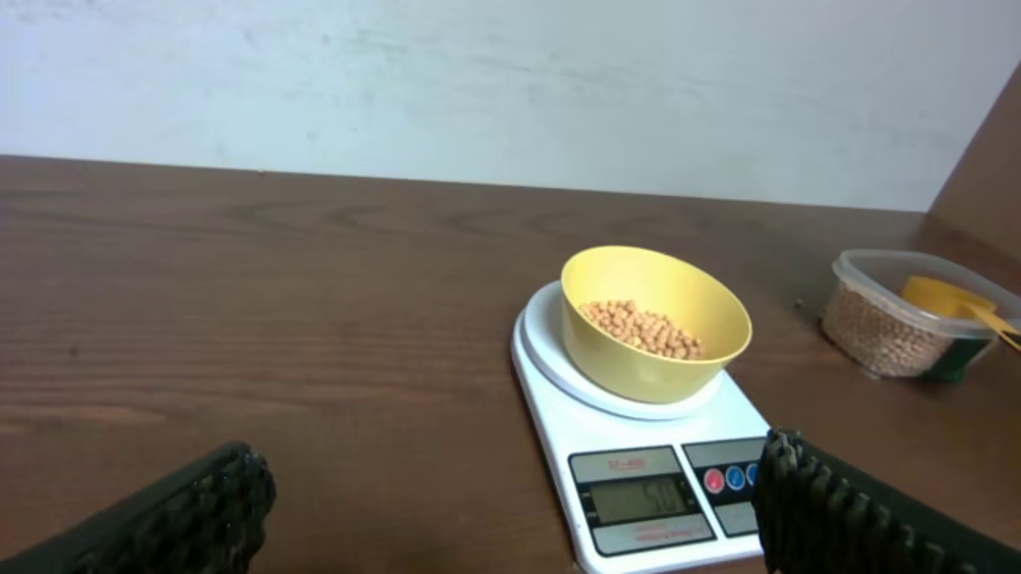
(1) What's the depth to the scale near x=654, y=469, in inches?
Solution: about 11.4in
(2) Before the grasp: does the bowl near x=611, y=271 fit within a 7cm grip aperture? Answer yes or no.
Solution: no
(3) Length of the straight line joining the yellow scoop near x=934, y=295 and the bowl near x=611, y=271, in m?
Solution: about 0.313m
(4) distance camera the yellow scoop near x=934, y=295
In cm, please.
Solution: about 45.3cm
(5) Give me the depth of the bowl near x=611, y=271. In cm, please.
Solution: about 37.1cm
